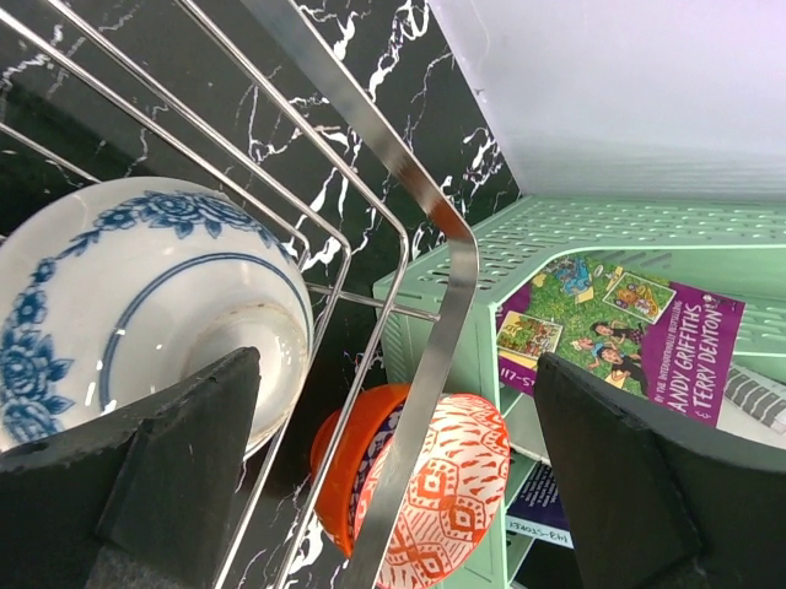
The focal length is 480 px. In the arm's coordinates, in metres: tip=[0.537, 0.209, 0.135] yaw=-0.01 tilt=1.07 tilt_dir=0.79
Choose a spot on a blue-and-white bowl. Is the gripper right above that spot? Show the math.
Blue-and-white bowl: pixel (138, 279)
Where the gripper would land: (310, 342)
Gap right in the image ≈ -0.051 m
Gap up in the image ≈ 0.028 m
Image right, in the arm's axes = (cos(yaw), sin(yaw)) = (cos(-0.01), sin(-0.01)) = (1.000, -0.010)
Image up, in the arm's axes = (-sin(yaw), cos(yaw)) = (0.010, 1.000)
Move = gap right × image right + gap up × image up = -0.051 × (1.000, -0.010) + 0.028 × (0.010, 1.000) = (-0.051, 0.029) m
Goal = tip + move = (0.537, 0.209) + (-0.051, 0.029) = (0.486, 0.238) m
Distance to move = √((-0.051)² + 0.029²) = 0.059 m
Lined up (within 0.02 m)? 0.059 ≥ 0.02, so no
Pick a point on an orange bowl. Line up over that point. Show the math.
Orange bowl: pixel (375, 404)
Where the gripper would land: (310, 342)
Gap right in the image ≈ 0.083 m
Gap up in the image ≈ -0.062 m
Image right, in the arm's axes = (cos(yaw), sin(yaw)) = (cos(-0.01), sin(-0.01)) = (1.000, -0.010)
Image up, in the arm's axes = (-sin(yaw), cos(yaw)) = (0.010, 1.000)
Move = gap right × image right + gap up × image up = 0.083 × (1.000, -0.010) + (-0.062) × (0.010, 1.000) = (0.082, -0.063) m
Goal = tip + move = (0.537, 0.209) + (0.082, -0.063) = (0.619, 0.146) m
Distance to move = √(0.082² + (-0.063)²) = 0.103 m
Lined up already (within 0.02 m)? 0.103 ≥ 0.02, so no
